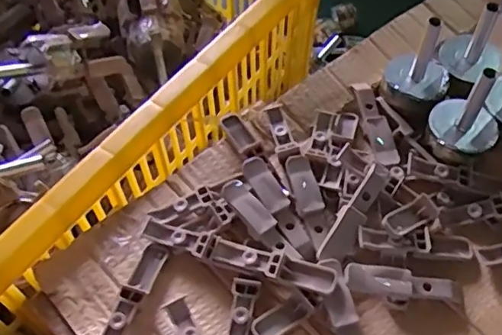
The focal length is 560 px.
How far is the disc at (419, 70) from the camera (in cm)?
50.7
